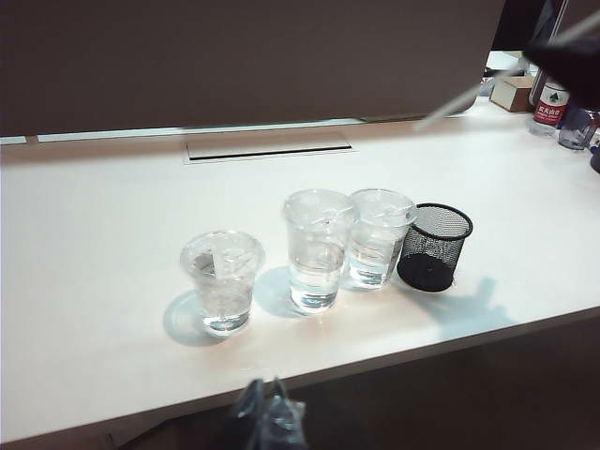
### The cup at x=221, y=260 width (millimeters)? Digits only.
78

### What's the overall length of the cup at x=221, y=260 (millimeters)? Digits only.
121

